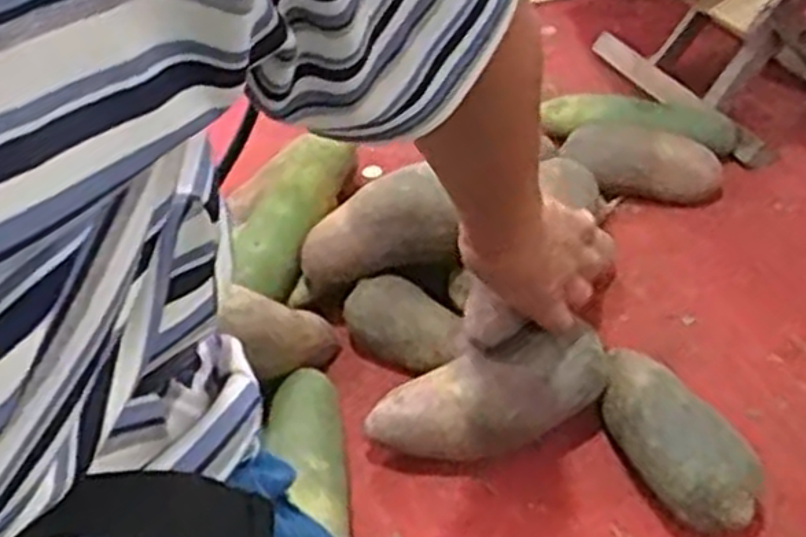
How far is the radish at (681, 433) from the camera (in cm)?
66.1
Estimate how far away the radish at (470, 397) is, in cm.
67.9
